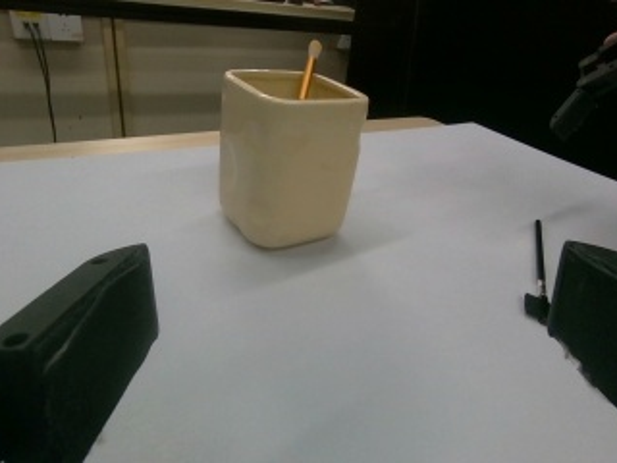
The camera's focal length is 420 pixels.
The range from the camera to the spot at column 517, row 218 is 0.41 metres.
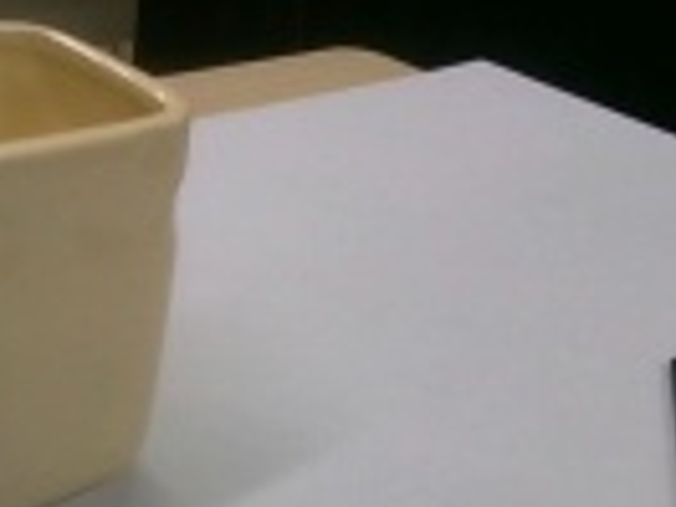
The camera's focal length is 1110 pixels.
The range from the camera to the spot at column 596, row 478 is 0.35 metres.
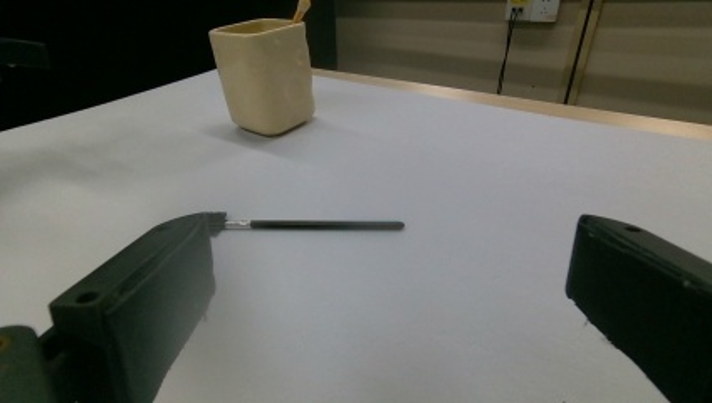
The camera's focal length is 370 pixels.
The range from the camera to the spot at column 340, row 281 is 0.23 metres.
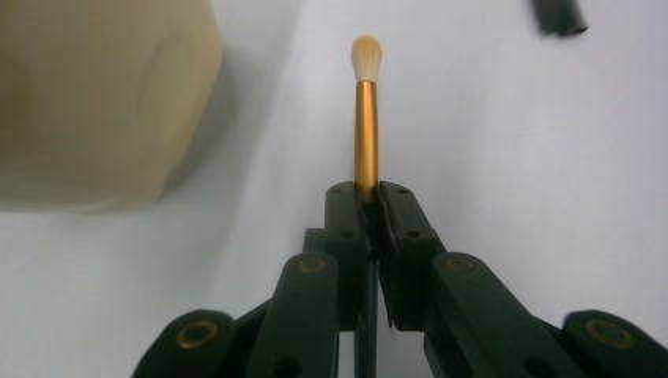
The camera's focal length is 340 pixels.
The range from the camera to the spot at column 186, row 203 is 0.13 metres.
